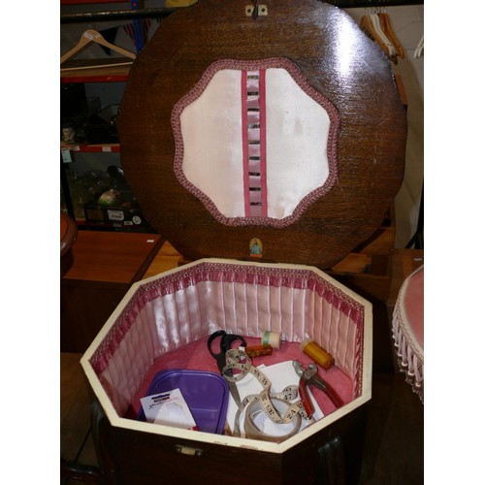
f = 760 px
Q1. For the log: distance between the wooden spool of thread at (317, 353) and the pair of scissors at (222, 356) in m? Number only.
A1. 0.19

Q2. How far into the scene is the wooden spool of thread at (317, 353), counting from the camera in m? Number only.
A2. 1.46

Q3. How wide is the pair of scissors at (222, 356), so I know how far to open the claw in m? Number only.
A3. 0.07

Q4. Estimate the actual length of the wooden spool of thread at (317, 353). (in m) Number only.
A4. 0.07

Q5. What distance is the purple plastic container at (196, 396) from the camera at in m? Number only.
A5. 1.43

